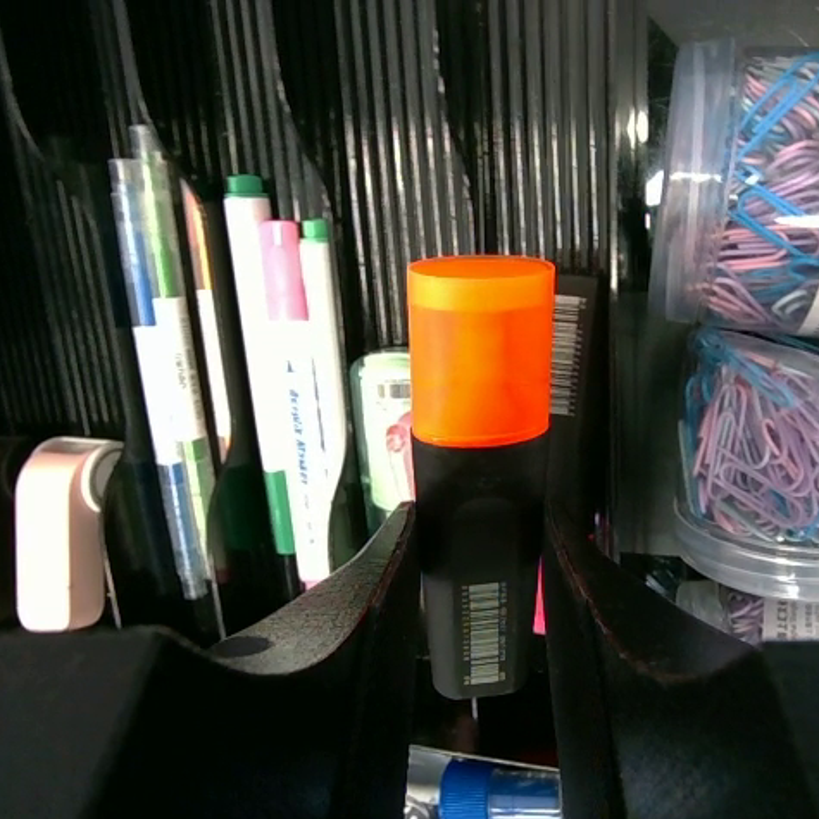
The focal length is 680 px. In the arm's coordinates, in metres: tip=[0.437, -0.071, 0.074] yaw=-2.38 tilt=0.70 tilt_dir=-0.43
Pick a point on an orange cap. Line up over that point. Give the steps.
Orange cap: pixel (481, 309)
Where the gripper would land: (483, 506)
Error right in the picture ~ 0.008 m
Error up in the picture ~ 0.045 m
Picture right, in the arm's axes = (cos(yaw), sin(yaw)) = (cos(-2.38), sin(-2.38)) = (-0.724, -0.690)
Picture up, in the arm's axes = (-sin(yaw), cos(yaw)) = (0.690, -0.724)
Move = error right * picture right + error up * picture up = 0.008 * (-0.724, -0.690) + 0.045 * (0.690, -0.724) = (0.025, -0.038) m
Goal = tip + move = (0.437, -0.071) + (0.025, -0.038) = (0.462, -0.109) m
Distance to move = sqrt(0.025**2 + (-0.038)**2) = 0.045 m
Lined up to begin with (within 0.02 m)? 0.045 >= 0.02, so no
